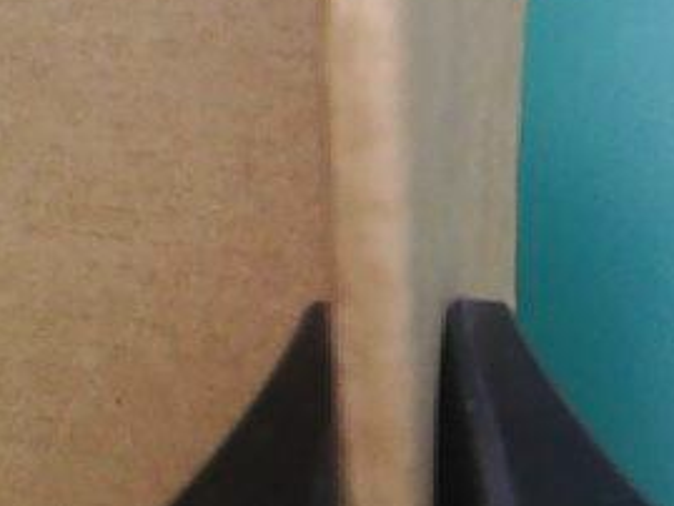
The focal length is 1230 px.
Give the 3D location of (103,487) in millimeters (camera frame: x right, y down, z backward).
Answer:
(-31, 31, -175)

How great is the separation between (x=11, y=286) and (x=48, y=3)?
3.8 centimetres

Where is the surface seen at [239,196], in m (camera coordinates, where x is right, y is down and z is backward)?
(-0.013, -0.007, -0.160)

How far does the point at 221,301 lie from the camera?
0.17 metres

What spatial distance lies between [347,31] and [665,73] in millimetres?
239

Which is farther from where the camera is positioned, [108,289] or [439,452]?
[108,289]

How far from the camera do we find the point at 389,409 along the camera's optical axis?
85 mm

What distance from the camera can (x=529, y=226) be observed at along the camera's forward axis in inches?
11.80

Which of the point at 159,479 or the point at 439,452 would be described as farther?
the point at 159,479

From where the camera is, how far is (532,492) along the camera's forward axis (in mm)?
87

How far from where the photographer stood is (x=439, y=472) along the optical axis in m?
0.11

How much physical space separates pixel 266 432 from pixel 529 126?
0.22 metres

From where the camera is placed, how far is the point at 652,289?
286 millimetres

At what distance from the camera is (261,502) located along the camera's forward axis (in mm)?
86

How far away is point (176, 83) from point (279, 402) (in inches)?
2.68

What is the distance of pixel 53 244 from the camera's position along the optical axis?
166 mm

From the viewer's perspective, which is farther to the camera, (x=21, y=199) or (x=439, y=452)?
(x=21, y=199)

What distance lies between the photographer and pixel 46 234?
0.545 feet

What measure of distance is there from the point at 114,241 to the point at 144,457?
0.098 feet

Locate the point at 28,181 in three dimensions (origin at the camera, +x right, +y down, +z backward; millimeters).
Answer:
(-40, -10, -165)
